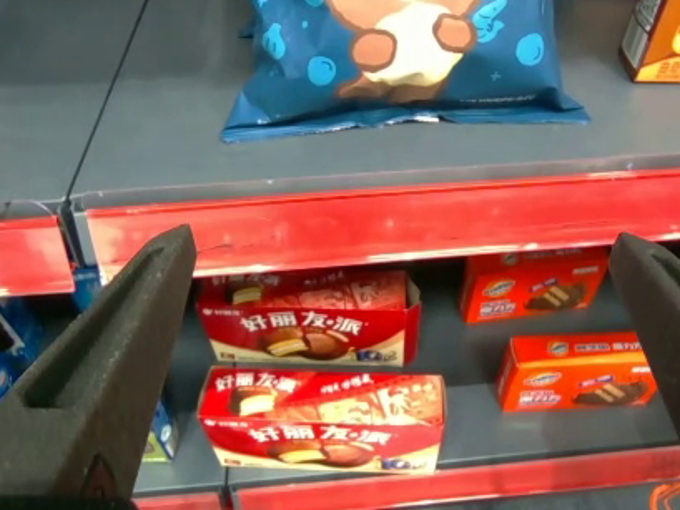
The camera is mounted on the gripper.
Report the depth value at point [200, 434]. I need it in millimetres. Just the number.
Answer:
593
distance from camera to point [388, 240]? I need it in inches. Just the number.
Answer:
10.8
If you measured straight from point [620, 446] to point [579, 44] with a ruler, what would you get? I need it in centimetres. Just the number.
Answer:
42.7
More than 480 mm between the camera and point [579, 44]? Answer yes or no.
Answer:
no
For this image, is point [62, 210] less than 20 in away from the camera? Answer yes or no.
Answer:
yes
